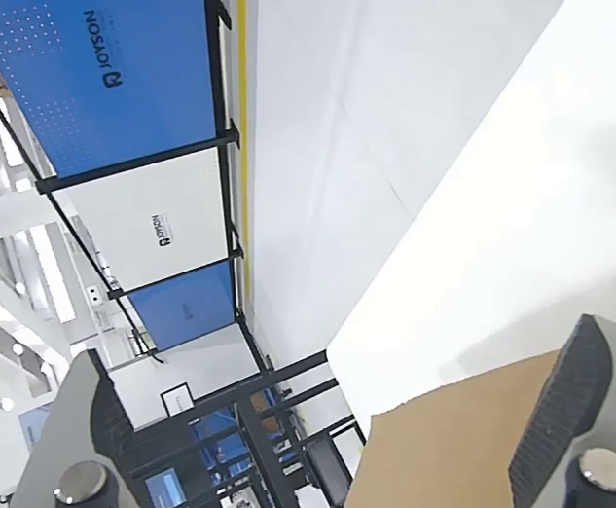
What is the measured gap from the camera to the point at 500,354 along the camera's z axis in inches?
12.57

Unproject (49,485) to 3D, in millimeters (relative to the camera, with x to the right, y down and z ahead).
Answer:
(-47, 42, 85)

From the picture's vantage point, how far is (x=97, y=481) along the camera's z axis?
79 mm

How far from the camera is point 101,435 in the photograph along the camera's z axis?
9.6 cm

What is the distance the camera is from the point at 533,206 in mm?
239

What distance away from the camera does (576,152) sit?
20.3 centimetres

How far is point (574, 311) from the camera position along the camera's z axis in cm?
23.6

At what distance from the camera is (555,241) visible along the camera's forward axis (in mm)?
234

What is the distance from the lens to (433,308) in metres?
0.39

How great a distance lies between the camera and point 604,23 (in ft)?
0.56
